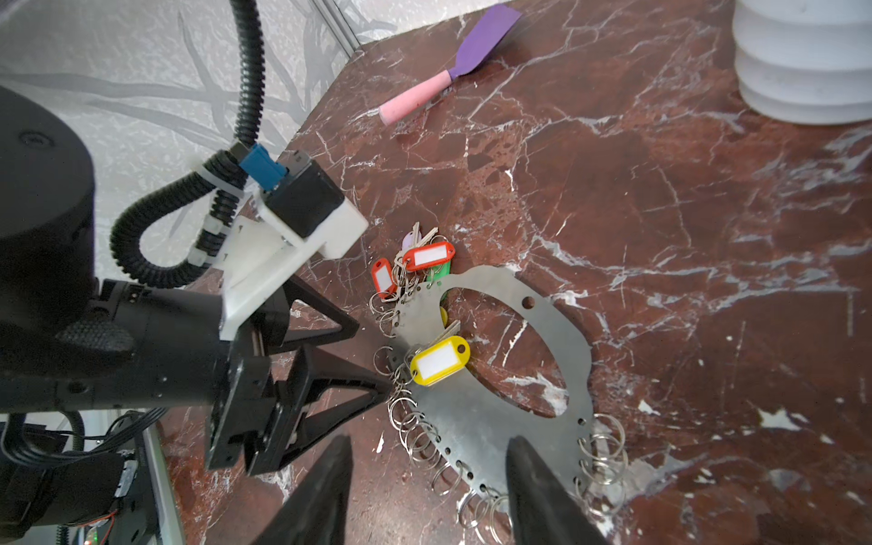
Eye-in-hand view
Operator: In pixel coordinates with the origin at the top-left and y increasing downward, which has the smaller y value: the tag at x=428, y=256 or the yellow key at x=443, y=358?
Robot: The tag.
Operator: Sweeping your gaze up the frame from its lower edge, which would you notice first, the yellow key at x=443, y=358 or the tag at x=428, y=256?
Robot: The yellow key.
